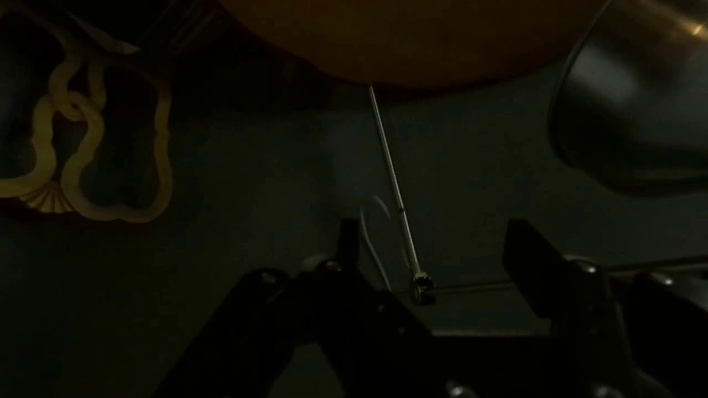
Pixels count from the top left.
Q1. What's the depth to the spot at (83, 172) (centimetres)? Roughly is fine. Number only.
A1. 86

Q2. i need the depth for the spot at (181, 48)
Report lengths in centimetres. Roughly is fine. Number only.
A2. 108

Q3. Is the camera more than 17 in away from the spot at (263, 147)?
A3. Yes.

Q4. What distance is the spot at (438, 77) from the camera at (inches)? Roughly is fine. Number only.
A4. 38

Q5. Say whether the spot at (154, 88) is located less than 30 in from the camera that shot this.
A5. No.

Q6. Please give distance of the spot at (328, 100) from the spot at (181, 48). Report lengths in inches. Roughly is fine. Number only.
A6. 16

